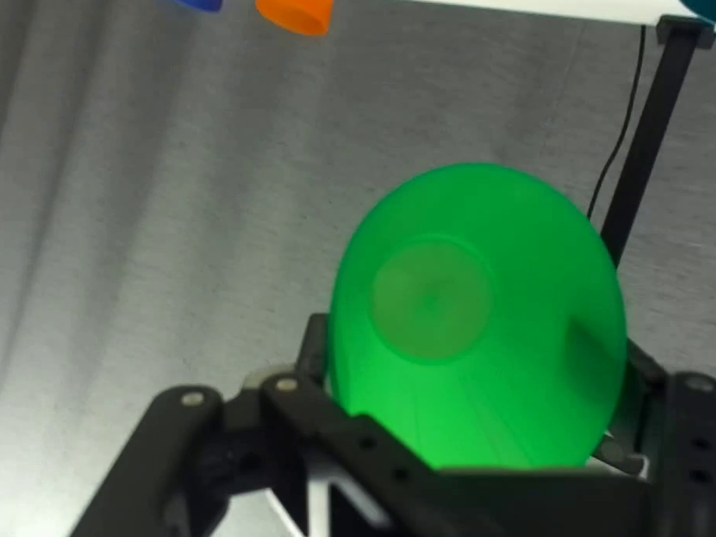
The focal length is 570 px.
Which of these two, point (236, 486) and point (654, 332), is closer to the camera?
point (236, 486)

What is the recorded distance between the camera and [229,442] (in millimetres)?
111

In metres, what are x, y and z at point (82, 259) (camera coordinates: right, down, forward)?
(-0.783, -0.026, 1.605)

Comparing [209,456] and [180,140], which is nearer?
[209,456]

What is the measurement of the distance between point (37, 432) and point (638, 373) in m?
1.871

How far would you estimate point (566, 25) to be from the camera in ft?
3.234

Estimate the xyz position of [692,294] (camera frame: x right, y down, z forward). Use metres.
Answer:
(0.518, 0.040, 0.900)

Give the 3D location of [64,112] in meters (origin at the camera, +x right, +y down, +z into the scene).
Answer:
(-0.904, -0.481, 1.734)

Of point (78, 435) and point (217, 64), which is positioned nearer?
point (217, 64)

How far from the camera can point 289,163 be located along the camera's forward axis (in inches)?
49.76

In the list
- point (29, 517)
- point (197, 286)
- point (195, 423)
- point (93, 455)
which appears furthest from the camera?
point (29, 517)

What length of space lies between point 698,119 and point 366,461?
3.326 feet

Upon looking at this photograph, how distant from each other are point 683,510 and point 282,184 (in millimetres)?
1230

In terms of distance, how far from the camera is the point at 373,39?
46.57 inches

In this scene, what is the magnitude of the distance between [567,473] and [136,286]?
152.0 cm

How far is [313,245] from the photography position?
3.985ft

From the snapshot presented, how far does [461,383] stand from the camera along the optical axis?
0.511 ft

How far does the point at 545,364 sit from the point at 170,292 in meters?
1.369

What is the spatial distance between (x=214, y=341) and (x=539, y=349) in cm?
125.3

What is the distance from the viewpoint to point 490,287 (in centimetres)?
15.5

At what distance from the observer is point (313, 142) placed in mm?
1237

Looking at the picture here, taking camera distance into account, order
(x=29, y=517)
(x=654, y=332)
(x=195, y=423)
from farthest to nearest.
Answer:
(x=29, y=517) → (x=654, y=332) → (x=195, y=423)

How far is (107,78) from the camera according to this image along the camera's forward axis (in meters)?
1.612
